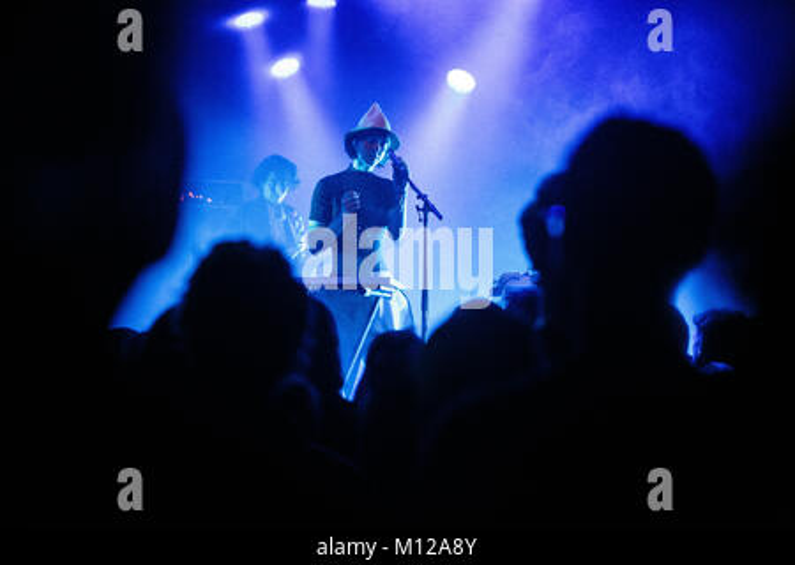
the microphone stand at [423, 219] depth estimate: 332.0cm
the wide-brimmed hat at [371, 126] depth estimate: 321.8cm
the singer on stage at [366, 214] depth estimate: 305.8cm
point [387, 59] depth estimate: 430.2cm
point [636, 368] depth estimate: 131.0cm
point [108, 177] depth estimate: 216.2cm
